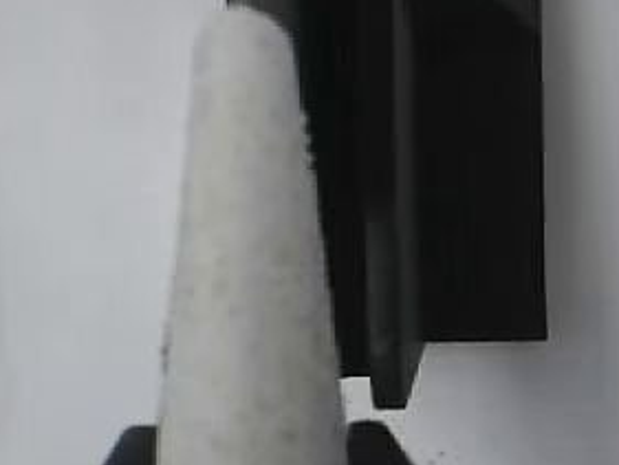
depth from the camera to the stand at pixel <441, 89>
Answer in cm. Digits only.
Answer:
27.8
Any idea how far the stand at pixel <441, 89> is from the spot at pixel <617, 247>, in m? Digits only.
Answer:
0.060
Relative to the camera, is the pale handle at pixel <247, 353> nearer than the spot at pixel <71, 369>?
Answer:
Yes
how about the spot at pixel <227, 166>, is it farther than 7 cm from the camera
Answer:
Yes
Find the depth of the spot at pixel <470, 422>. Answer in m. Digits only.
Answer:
0.282
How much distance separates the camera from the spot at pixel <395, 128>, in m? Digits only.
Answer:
0.166
